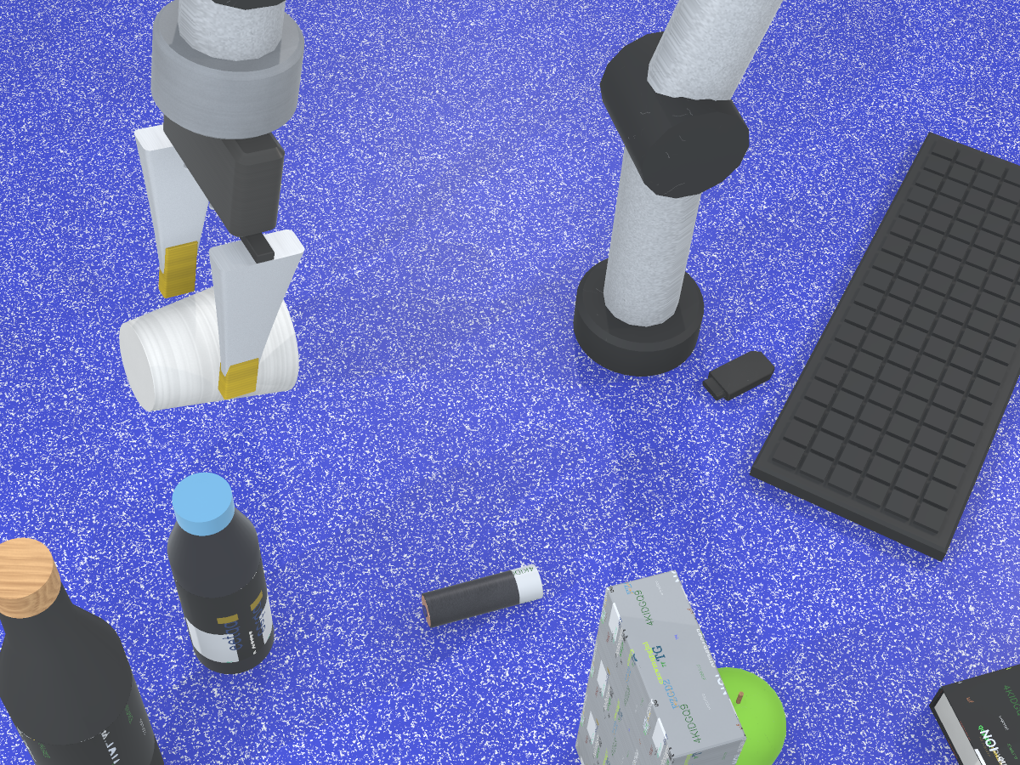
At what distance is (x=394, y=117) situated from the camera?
3.746 ft

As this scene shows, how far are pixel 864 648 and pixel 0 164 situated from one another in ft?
2.303

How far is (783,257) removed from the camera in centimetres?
107.1

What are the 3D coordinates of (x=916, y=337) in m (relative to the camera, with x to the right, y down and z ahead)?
(0.278, -0.030, 1.009)

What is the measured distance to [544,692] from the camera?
2.813ft

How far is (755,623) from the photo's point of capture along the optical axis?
2.922 ft

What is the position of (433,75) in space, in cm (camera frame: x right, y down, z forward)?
(-6.0, -24.4, 117.3)

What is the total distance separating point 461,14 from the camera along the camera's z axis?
4.002 feet

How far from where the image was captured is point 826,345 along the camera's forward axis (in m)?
1.006

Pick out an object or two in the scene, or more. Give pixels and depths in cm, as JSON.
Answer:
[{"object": "battery", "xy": [482, 596], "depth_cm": 87.1}, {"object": "plug", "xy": [739, 376], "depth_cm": 99.3}]

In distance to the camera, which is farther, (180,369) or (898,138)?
(898,138)

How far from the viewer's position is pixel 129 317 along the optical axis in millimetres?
1011

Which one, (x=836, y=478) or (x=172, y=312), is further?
(x=836, y=478)

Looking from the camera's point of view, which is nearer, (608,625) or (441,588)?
(608,625)

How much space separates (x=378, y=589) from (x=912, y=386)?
37.9cm

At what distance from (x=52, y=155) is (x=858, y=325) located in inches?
23.64

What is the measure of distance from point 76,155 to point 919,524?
65.8 centimetres

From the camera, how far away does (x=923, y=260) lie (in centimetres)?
105.3
